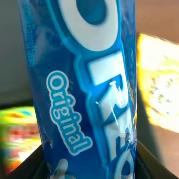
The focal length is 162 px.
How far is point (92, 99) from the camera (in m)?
0.056
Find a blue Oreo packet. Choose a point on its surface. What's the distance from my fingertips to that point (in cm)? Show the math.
Where the fingertips would meet: at (88, 146), depth ≈ 9.5 cm
Blue Oreo packet: at (89, 89), depth ≈ 5.5 cm
Forward = object depth - fingertip depth = 5.5 - 9.5 = -4.0 cm
Right of the fingertips ≈ 0.1 cm
Down from the fingertips ≈ -3.4 cm
Distance = √(forward² + right² + down²) = √((-4.0)² + 0.1² + (-3.4)²) = 5.3 cm
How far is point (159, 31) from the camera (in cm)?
34.6
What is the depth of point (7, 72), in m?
0.238
